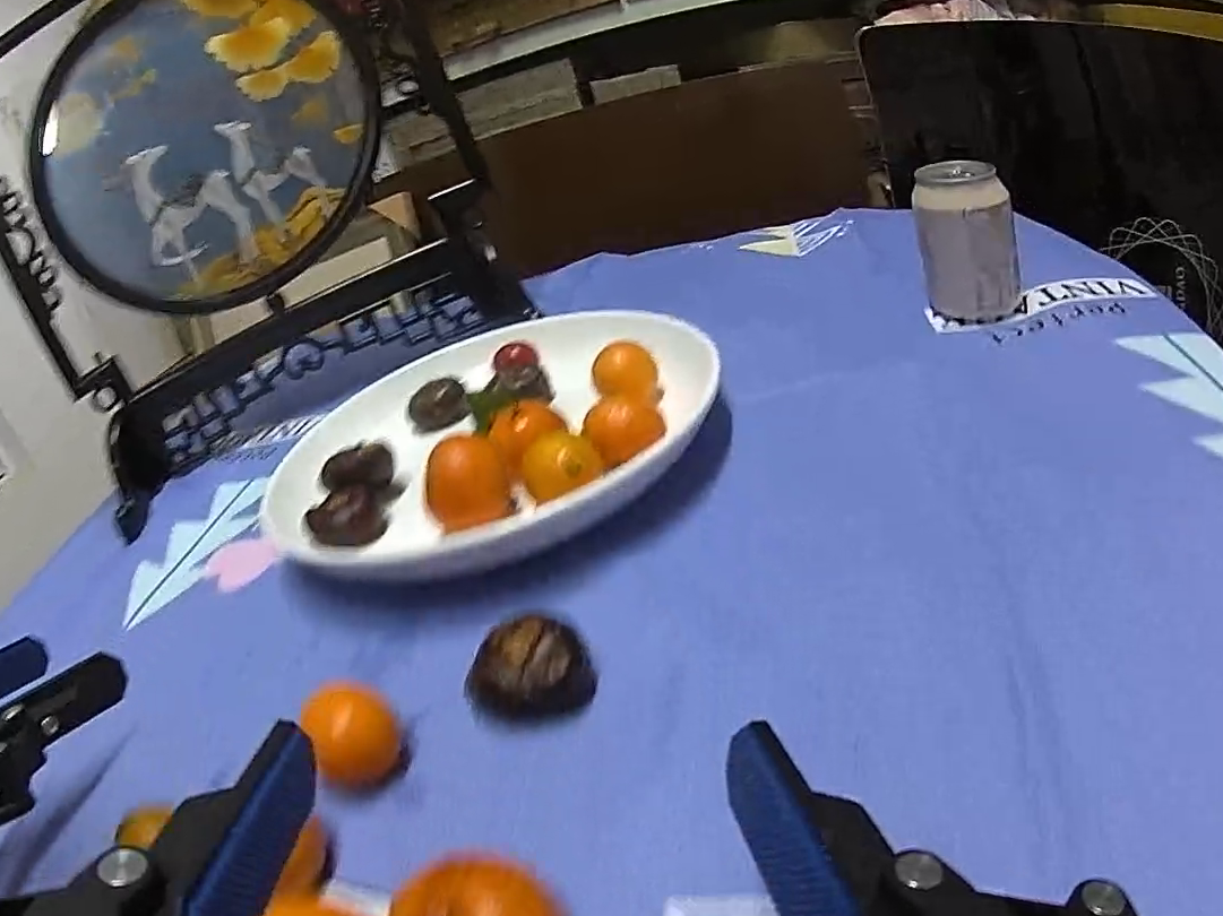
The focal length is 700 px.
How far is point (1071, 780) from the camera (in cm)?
13.2
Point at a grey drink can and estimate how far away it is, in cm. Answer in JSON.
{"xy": [961, 199], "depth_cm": 29.5}
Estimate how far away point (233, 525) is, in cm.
44.7
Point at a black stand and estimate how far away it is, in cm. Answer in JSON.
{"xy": [446, 285], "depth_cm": 55.1}
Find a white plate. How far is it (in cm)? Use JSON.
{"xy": [414, 551], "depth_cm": 26.8}
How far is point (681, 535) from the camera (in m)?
0.28
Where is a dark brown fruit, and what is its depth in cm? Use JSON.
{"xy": [533, 668], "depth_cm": 22.4}
